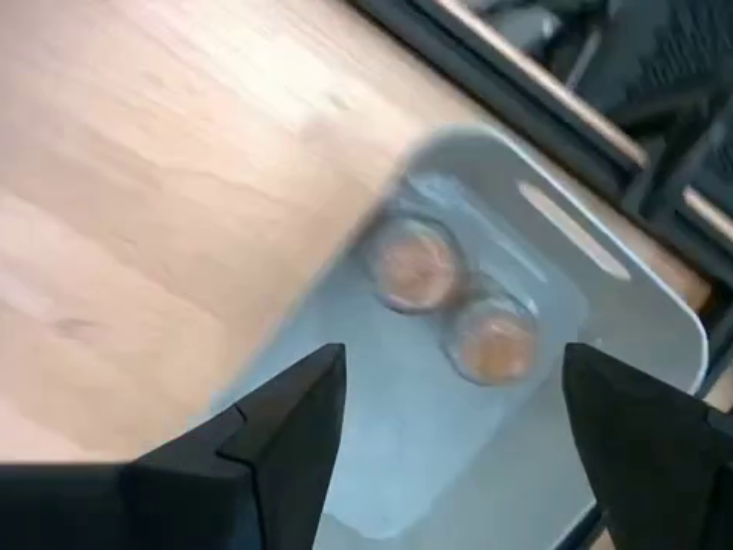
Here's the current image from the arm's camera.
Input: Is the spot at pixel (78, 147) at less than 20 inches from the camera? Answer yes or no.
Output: Yes
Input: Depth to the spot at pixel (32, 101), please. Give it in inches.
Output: 9.3
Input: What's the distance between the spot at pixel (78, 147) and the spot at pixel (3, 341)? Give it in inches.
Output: 4.0
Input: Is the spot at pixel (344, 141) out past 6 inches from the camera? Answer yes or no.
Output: Yes
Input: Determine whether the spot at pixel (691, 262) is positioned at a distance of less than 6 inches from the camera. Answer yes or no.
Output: No
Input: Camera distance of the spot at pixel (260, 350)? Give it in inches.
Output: 10.0
